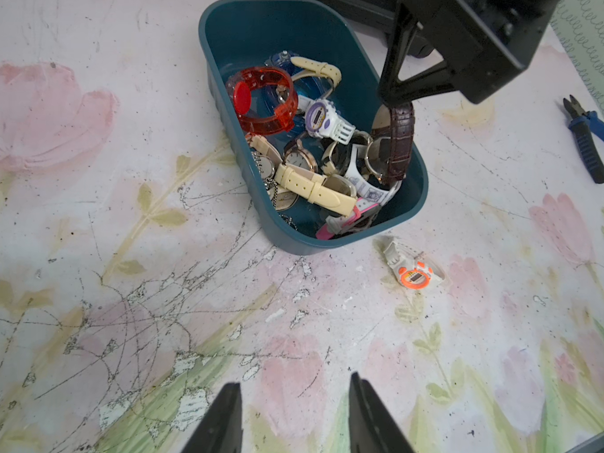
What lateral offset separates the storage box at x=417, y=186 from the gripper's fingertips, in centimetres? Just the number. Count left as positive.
-11.3
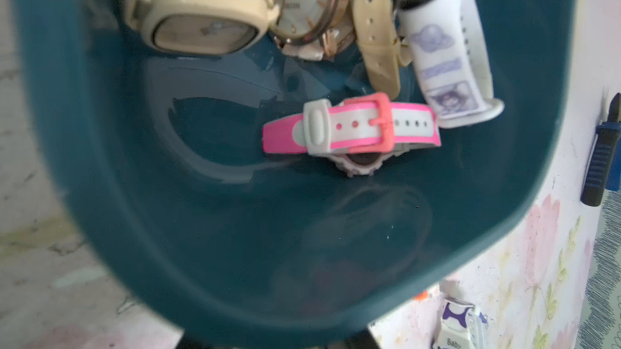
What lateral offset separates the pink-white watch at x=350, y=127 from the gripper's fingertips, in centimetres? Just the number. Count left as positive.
-2.5
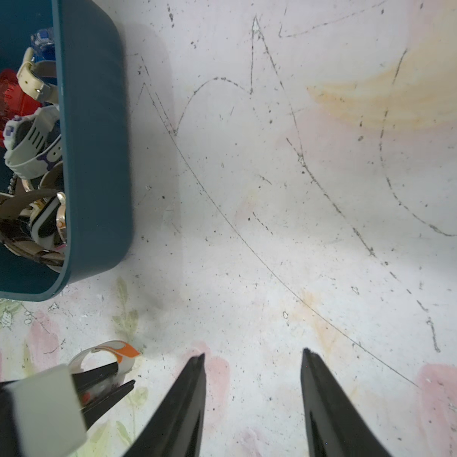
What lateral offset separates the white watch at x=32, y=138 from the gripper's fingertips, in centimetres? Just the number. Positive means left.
+18.2
